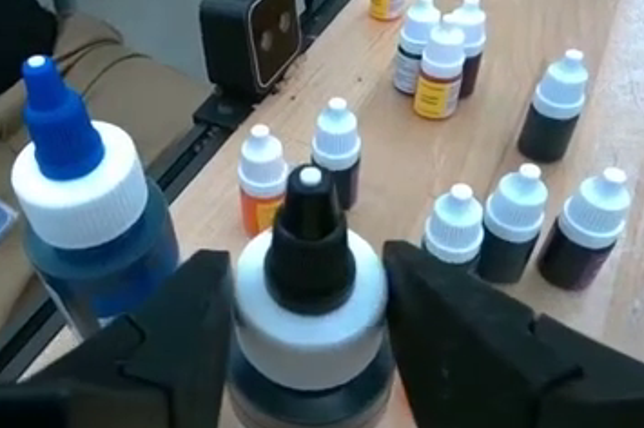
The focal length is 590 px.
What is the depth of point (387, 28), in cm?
32.7
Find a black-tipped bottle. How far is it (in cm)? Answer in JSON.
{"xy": [311, 361], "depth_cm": 9.6}
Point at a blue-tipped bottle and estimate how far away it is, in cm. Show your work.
Position in the image: (100, 234)
Edge pixels: (26, 215), (137, 153)
Span in pixels = √((137 - 26)² + (215 - 153)²) = 127 px
Actual span ≈ 2.6 cm
Distance = focal length · actual span / span in pixels = 590 · 2.6 / 127 = 12.1 cm
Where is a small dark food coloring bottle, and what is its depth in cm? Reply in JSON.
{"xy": [594, 220], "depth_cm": 18.1}
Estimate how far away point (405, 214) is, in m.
0.231
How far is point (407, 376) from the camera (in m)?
0.094
